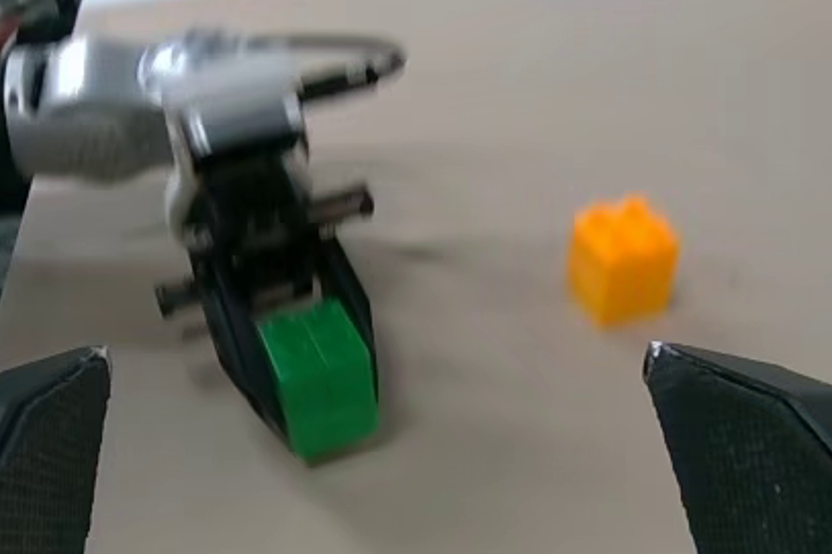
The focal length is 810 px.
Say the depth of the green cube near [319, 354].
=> 27.2cm.
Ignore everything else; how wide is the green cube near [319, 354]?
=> 3.2cm.
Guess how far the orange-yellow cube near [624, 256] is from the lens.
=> 31.0cm.
